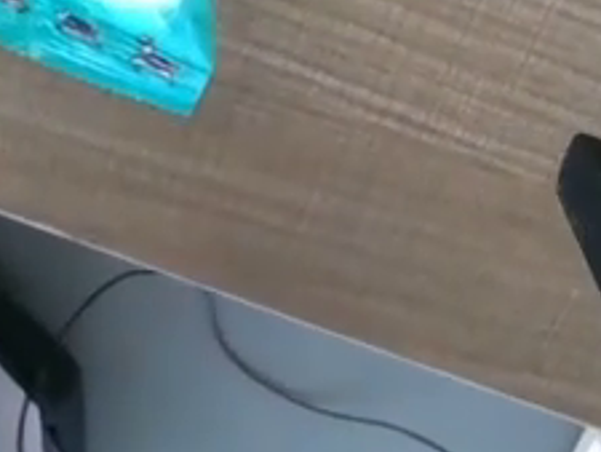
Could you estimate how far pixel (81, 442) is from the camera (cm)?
about 113.9 cm
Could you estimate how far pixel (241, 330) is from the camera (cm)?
about 113.3 cm
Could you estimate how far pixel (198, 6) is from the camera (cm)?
about 19.4 cm
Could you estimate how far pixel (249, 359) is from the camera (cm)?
about 114.6 cm
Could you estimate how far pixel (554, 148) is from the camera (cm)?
about 23.7 cm
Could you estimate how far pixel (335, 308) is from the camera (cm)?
about 25.0 cm
